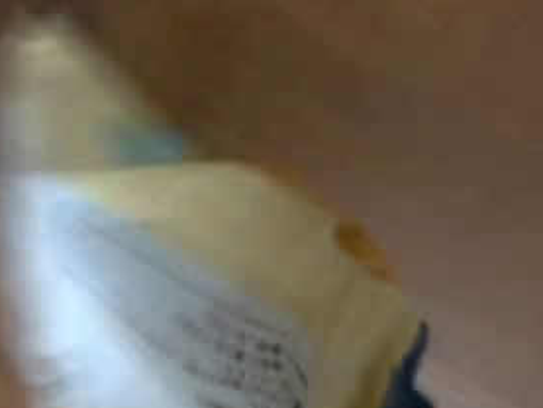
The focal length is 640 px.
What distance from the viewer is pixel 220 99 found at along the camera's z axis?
27.3cm

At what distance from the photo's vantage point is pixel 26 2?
0.258m

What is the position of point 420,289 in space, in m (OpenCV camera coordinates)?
(0.071, 0.040, 0.297)

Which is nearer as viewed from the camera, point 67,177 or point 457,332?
point 67,177

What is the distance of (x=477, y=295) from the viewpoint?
0.989 feet

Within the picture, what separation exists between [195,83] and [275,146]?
43mm

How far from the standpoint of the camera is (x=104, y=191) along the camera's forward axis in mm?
261

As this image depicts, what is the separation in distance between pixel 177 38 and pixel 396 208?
0.121 meters

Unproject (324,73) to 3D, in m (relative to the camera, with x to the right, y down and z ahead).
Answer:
(0.023, -0.056, 0.277)

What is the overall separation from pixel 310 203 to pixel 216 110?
0.057 m

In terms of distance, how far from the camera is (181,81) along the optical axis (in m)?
0.269

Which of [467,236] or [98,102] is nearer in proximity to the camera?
[98,102]

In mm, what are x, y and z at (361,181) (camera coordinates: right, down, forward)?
(41, -10, 286)

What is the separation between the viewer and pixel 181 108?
271 millimetres

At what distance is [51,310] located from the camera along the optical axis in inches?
10.71

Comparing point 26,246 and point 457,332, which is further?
point 457,332

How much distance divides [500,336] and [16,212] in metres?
0.230

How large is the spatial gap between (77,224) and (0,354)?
0.069 meters

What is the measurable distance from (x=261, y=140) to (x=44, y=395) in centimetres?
14.7

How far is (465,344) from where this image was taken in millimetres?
304

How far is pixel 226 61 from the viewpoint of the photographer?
0.889 ft
